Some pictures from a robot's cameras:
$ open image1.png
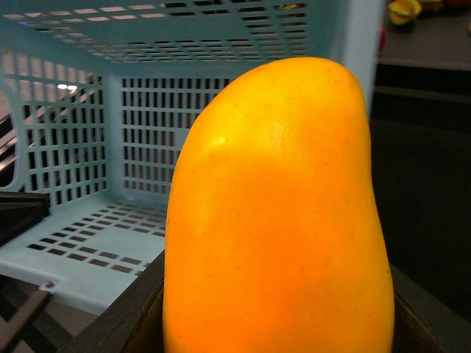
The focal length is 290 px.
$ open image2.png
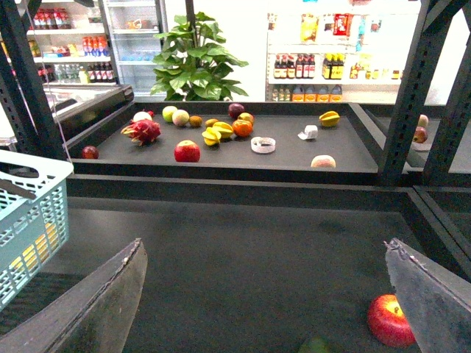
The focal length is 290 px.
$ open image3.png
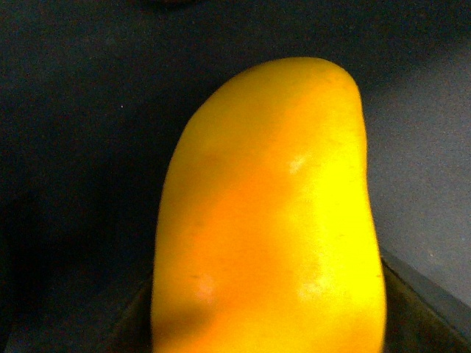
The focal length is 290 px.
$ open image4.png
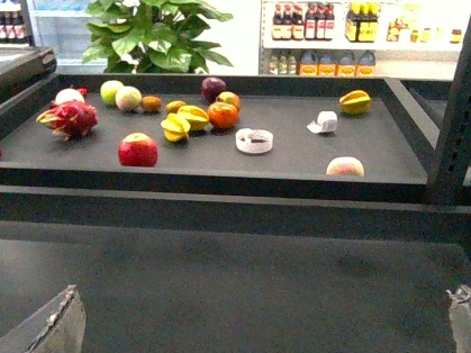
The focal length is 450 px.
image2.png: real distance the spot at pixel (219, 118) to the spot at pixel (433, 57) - 101.1 cm
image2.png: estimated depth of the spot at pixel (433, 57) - 63.3 cm
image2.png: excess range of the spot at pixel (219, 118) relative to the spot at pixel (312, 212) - 69.8 cm
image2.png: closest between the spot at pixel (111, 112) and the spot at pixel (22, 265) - the spot at pixel (22, 265)
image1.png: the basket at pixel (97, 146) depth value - 41.5 cm
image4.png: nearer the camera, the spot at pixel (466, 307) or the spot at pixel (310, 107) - the spot at pixel (466, 307)
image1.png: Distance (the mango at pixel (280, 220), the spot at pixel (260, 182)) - 0.9 cm
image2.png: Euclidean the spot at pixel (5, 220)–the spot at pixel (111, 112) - 111.2 cm
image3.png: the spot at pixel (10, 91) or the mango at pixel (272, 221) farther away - the spot at pixel (10, 91)
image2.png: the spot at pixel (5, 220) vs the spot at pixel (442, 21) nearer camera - the spot at pixel (5, 220)
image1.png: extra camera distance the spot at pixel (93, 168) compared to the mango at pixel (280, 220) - 35.4 cm
